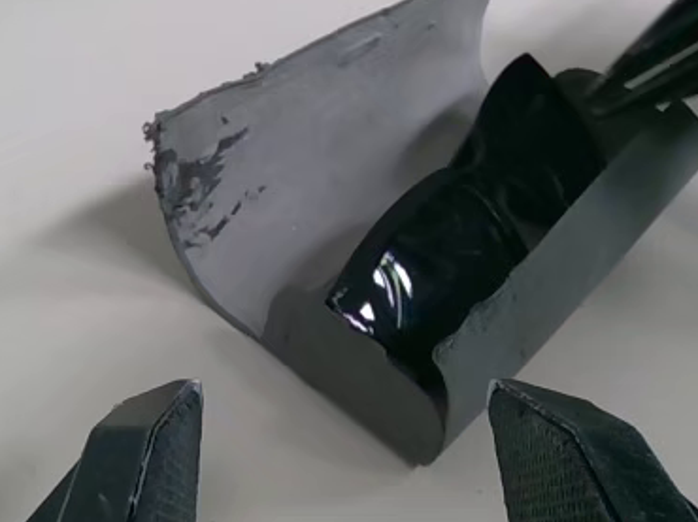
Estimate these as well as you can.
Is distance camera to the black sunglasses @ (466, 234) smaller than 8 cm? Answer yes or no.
No.
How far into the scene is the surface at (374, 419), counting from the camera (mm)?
178 mm.
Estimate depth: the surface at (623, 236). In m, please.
0.218 m.
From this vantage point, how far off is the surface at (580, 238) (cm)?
20.1 cm.
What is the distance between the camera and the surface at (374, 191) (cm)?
23.1 cm.
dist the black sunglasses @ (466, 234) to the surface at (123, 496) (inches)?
5.6 in.
